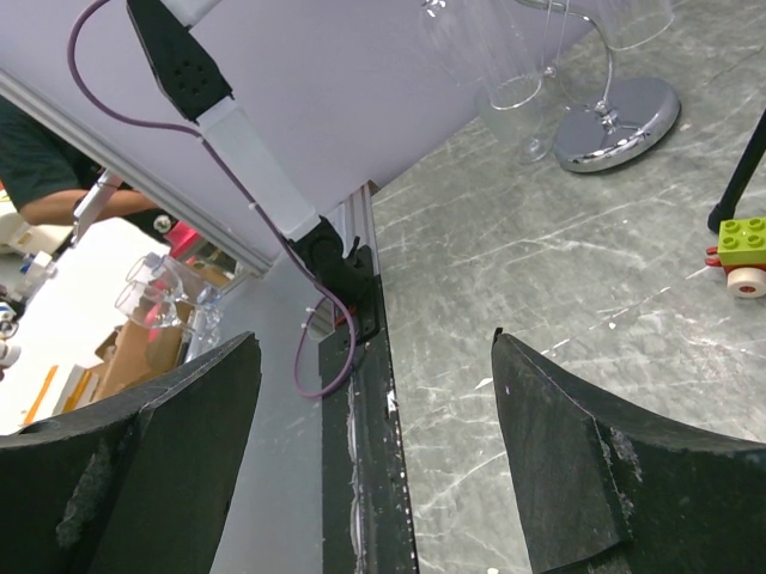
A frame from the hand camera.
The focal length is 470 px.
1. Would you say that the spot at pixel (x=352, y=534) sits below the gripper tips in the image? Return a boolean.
True
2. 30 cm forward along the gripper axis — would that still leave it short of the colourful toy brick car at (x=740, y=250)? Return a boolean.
False
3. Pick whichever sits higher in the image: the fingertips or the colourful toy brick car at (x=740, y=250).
The colourful toy brick car at (x=740, y=250)
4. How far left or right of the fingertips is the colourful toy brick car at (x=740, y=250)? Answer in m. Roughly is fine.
Right: 0.27 m
